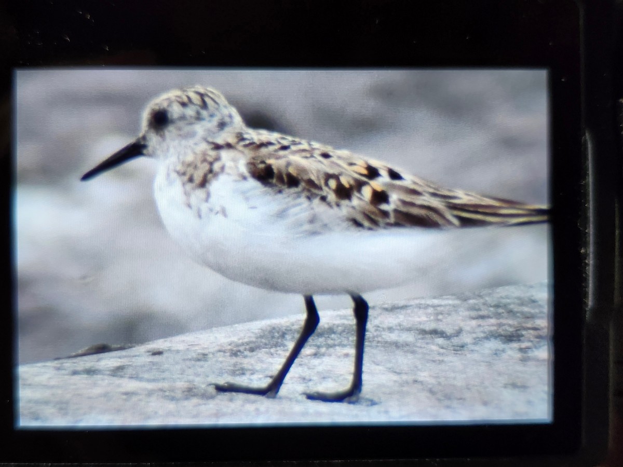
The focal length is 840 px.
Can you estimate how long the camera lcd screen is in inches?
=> 2.5 inches
